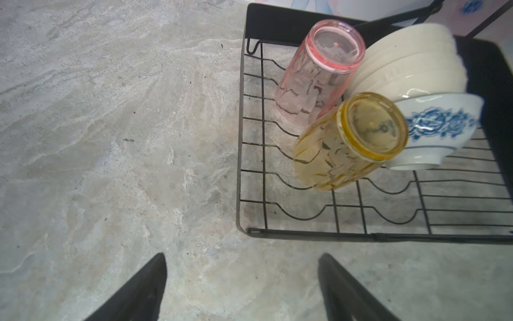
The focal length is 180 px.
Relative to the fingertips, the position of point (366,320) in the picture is lower.
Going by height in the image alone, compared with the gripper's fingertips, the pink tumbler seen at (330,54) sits higher.
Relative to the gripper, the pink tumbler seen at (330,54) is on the right.
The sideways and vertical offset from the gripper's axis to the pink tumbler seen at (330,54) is 93 mm to the right and 96 mm up.
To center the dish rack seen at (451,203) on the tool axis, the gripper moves 319 mm to the right and 88 mm down.
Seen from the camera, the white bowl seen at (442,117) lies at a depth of 174 mm.
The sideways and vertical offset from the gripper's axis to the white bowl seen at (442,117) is 196 mm to the right and 44 mm up.
